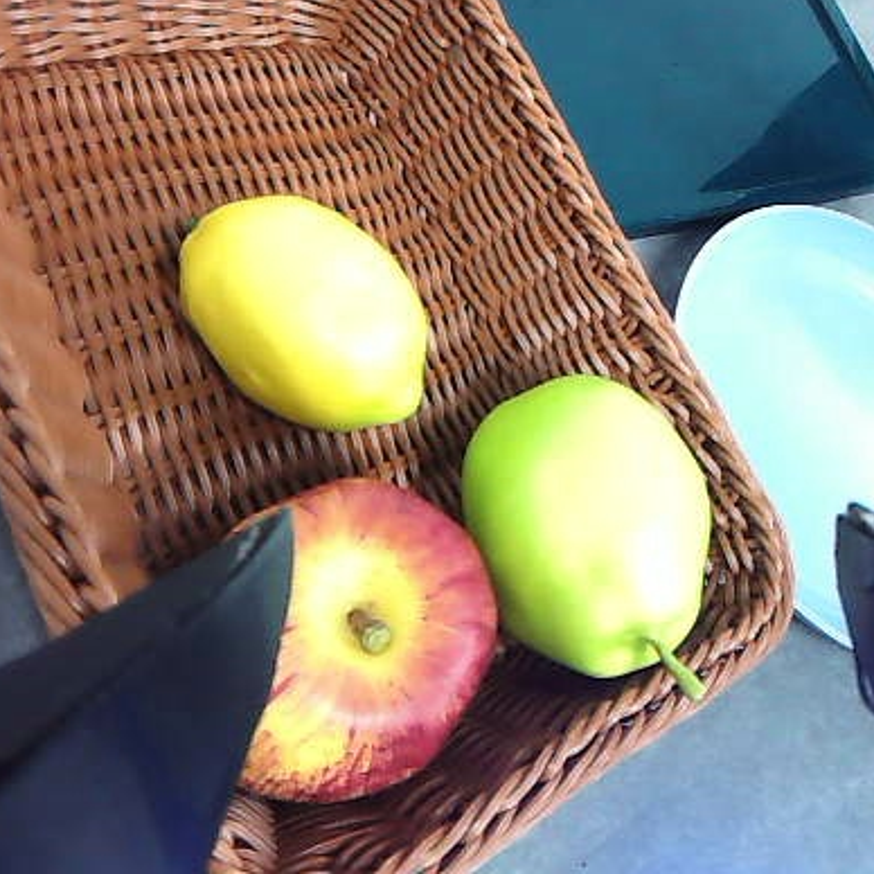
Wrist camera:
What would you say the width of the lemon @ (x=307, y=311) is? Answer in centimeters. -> 7
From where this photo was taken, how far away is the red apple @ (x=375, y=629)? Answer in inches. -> 9
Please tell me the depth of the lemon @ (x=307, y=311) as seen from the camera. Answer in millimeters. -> 273
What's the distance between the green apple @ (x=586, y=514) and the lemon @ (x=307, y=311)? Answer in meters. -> 0.09
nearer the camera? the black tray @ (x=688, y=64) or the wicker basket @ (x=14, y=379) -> wicker basket
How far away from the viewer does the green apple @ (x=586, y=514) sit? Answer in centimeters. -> 26
